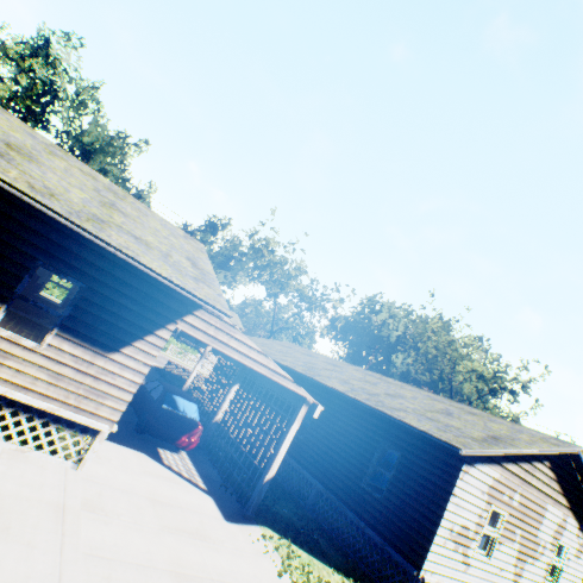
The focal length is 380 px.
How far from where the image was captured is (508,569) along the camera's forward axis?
1225 cm

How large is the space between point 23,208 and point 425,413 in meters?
13.0

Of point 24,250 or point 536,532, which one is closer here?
point 24,250

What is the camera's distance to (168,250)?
9981 mm

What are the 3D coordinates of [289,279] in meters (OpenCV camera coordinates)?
(-0.19, -1.63, 52.04)

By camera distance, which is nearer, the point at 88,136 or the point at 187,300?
the point at 187,300

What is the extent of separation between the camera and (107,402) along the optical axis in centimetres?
864

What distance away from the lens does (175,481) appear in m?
10.6

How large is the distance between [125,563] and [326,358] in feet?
63.1

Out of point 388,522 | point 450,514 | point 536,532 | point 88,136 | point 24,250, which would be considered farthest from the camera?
point 88,136

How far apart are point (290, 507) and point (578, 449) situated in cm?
1029

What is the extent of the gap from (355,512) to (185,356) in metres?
35.8

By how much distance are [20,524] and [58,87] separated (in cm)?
8412

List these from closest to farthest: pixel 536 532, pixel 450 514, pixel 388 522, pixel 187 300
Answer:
1. pixel 187 300
2. pixel 450 514
3. pixel 388 522
4. pixel 536 532

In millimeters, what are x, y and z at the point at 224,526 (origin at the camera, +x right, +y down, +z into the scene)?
(-1664, 5868, 9492)

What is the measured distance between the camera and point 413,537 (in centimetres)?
1079

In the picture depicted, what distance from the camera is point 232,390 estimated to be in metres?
15.4

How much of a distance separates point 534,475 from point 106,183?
1717 cm

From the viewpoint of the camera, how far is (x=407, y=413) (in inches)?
501

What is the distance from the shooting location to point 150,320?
29.5 feet

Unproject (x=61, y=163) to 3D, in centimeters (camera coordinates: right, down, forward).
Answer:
(-617, -342, 1044)

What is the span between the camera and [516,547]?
12.4 m
